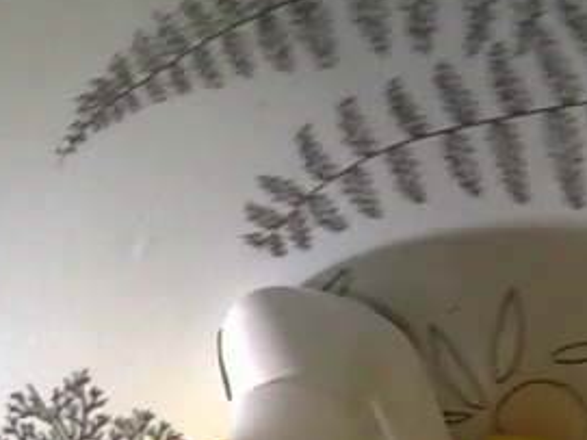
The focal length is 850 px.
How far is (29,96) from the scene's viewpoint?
9.1cm

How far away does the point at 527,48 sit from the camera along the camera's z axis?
8.2cm

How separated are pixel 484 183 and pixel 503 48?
0.045 ft

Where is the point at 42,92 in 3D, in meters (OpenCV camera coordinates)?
(-0.026, -0.014, 0.091)

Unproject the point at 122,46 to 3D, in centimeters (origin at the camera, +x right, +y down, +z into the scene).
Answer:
(-1.8, -1.8, 8.8)

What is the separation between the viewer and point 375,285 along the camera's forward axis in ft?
0.297

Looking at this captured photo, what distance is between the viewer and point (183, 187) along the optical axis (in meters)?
0.091

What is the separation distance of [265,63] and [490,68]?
2.3cm

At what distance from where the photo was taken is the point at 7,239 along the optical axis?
0.314 ft

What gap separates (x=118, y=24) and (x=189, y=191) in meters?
0.019

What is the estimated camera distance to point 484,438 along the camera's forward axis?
0.093 m

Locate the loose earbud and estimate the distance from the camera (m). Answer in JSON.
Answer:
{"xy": [315, 408], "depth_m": 0.082}

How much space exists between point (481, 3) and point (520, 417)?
0.146 ft

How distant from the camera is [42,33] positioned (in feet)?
0.292

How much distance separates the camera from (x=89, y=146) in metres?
0.091
